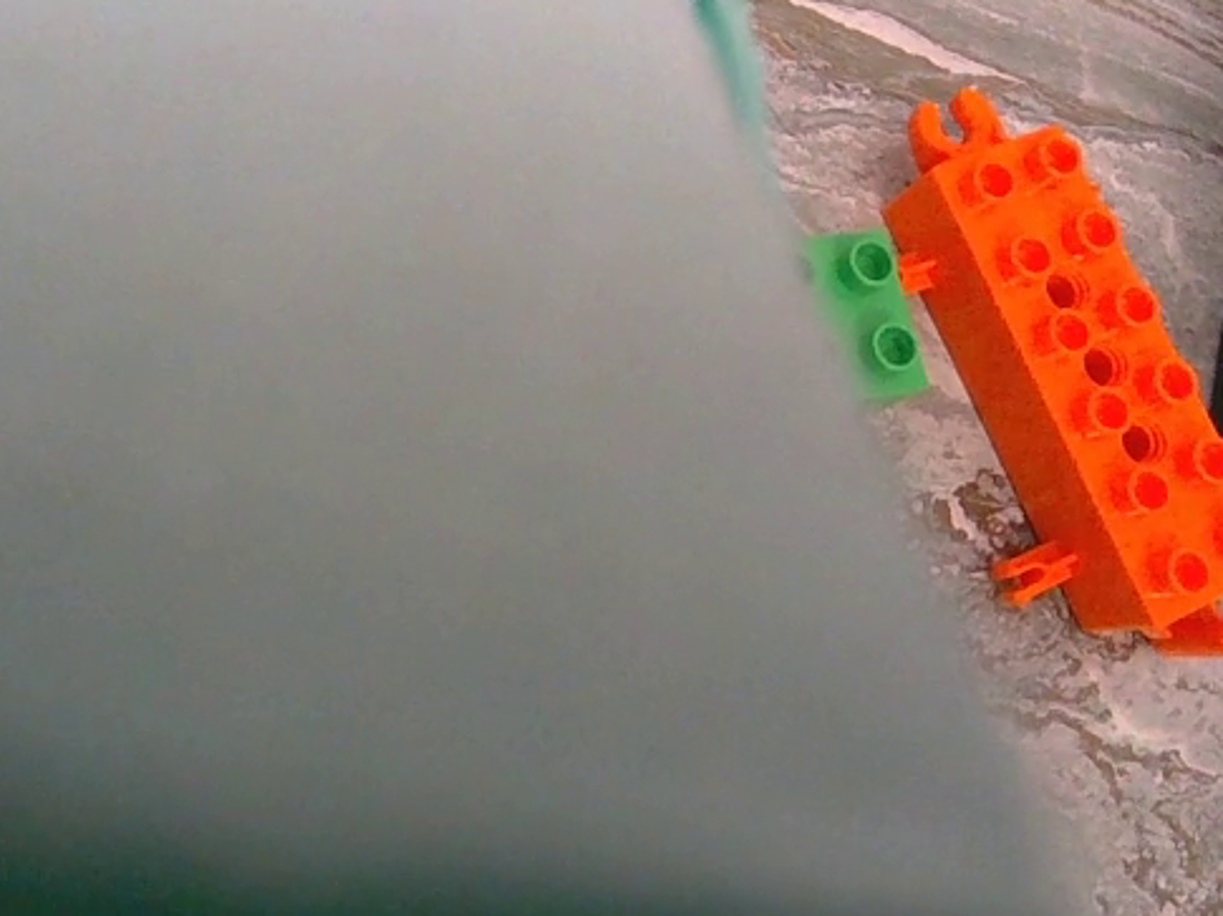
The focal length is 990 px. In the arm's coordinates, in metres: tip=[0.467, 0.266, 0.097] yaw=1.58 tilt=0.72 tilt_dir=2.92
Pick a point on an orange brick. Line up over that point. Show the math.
Orange brick: at (1133, 490)
Spot straight below the gripper: (422, 793)
Offset right in the picture ~ 0.126 m
Offset up in the picture ~ 0.050 m
Picture right, in the arm's axes = (cos(yaw), sin(yaw)) = (cos(1.58), sin(1.58)) = (-0.009, 1.000)
Picture up, in the arm's axes = (-sin(yaw), cos(yaw)) = (-1.000, -0.009)
Move = offset right * picture right + offset up * picture up = 0.126 * (-0.009, 1.000) + 0.050 * (-1.000, -0.009) = (-0.051, 0.126) m
New position = tip + move = (0.467, 0.266) + (-0.051, 0.126) = (0.416, 0.392) m
Distance to move = sqrt((-0.051)**2 + 0.126**2) = 0.136 m
Lined up before moving (within 0.02 m)? 0.136 >= 0.02, so no
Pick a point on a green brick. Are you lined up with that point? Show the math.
Green brick: at (853, 266)
Spot straight below the gripper: (422, 793)
Offset right in the picture ~ 0.074 m
Offset up in the picture ~ 0.089 m
Picture right, in the arm's axes = (cos(yaw), sin(yaw)) = (cos(1.58), sin(1.58)) = (-0.009, 1.000)
Picture up, in the arm's axes = (-sin(yaw), cos(yaw)) = (-1.000, -0.009)
Move = offset right * picture right + offset up * picture up = 0.074 * (-0.009, 1.000) + 0.089 * (-1.000, -0.009) = (-0.090, 0.073) m
New position = tip + move = (0.467, 0.266) + (-0.090, 0.073) = (0.377, 0.339) m
Distance to move = sqrt((-0.090)**2 + 0.073**2) = 0.116 m
Lined up (within 0.02 m)? 0.116 >= 0.02, so no
